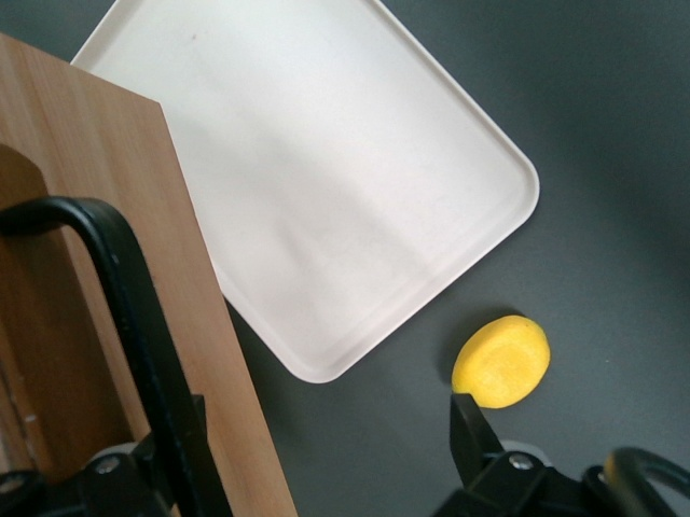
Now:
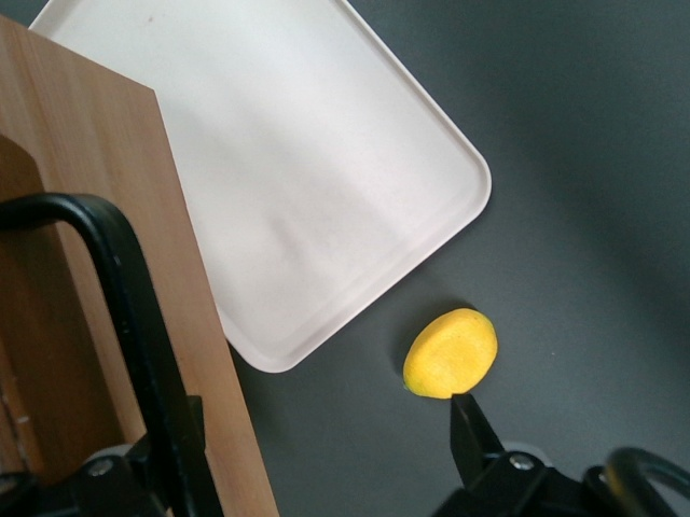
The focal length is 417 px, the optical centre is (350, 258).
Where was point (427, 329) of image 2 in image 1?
[476, 337]
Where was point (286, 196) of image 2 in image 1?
[328, 205]
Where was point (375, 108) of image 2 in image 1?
[418, 115]
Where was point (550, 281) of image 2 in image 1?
[602, 286]
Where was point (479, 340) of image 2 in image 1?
[531, 348]
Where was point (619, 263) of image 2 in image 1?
[676, 266]
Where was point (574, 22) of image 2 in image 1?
[622, 20]
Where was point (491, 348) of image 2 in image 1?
[544, 356]
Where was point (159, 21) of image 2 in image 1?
[201, 37]
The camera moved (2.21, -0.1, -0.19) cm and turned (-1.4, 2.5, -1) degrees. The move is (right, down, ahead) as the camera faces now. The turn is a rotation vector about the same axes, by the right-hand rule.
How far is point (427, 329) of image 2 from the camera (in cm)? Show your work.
Same point in image 1: (476, 337)
Lens distortion: small
With the camera's turn undone = (476, 337) rotated by (1.4, -2.5, 1) degrees = (455, 328)
Disparity in x = 455 − 427 = 28 px
Pixels from centre = 455 − 350 = 105 px
Depth = (focal length × move right − pixels from centre × move ahead) ÷ disparity = (417 × 2.21 − 105 × (-0.19)) ÷ 28 = (921.57 − (-19.95)) ÷ 28 = 941.52 ÷ 28 = 33.6 cm
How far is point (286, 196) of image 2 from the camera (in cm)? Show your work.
Same point in image 1: (328, 205)
Lens distortion: small
With the camera's turn undone = (328, 205) rotated by (1.4, -2.5, 1) degrees = (311, 194)
Disparity in x = 311 − 286 = 25 px
Pixels from centre = 311 − 350 = -39 px
Depth = (focal length × move right − pixels from centre × move ahead) ÷ disparity = (417 × 2.21 − (-39) × (-0.19)) ÷ 25 = (921.57 − 7.41) ÷ 25 = 914.16 ÷ 25 = 36.6 cm
